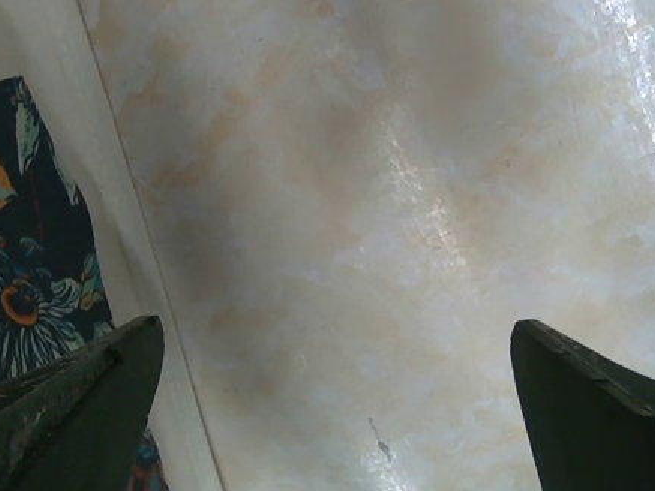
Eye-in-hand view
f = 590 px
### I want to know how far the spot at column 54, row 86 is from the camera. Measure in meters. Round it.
0.23 metres.

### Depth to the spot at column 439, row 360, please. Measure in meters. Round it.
0.25 metres.

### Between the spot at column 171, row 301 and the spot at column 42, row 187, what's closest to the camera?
The spot at column 42, row 187.

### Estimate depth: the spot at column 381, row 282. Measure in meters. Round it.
0.24 metres.

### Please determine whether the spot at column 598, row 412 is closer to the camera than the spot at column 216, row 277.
Yes.

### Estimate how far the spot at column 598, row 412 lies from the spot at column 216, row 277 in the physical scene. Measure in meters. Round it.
0.19 metres.

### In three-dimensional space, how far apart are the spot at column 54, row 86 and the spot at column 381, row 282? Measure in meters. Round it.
0.15 metres.

